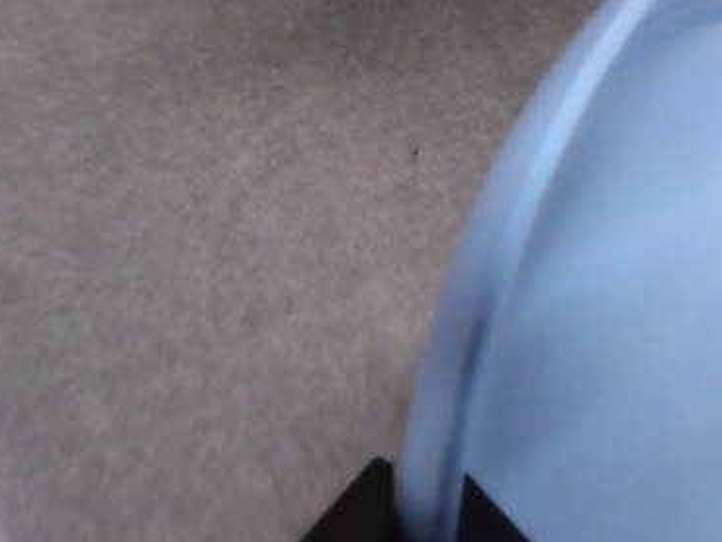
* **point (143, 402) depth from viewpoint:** 0.230 m
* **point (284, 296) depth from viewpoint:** 0.240 m
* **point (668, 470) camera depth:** 0.167 m
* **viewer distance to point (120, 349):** 0.231 m
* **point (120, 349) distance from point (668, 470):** 0.138 m
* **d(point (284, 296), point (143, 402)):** 0.045 m
